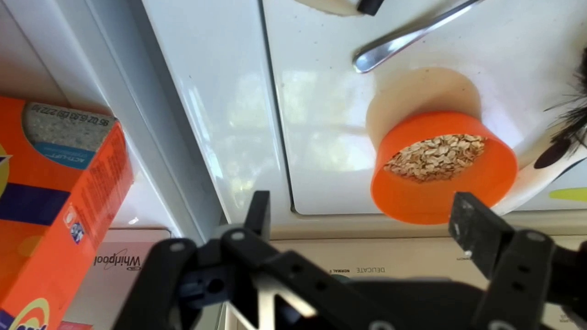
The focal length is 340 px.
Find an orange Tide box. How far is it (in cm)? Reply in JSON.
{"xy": [66, 173], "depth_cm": 26.7}
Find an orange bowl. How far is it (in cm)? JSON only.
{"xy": [412, 202], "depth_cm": 33.7}
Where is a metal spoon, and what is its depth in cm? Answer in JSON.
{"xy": [392, 42], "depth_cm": 25.1}
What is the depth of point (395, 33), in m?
0.247
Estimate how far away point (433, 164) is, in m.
0.322
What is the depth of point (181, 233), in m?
0.454
